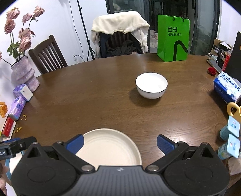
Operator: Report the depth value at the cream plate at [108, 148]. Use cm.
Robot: Around 29.1 centimetres.
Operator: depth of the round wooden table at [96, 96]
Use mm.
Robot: Approximately 447 millimetres.
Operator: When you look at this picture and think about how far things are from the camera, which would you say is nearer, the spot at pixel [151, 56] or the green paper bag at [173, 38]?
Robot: The green paper bag at [173, 38] is closer.
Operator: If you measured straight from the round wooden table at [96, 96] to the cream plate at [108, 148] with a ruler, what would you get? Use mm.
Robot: I'd say 231 millimetres.
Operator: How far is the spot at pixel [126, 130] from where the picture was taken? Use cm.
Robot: It's about 34.0 centimetres away.
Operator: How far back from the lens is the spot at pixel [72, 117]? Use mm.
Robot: Somewhere near 395 millimetres.
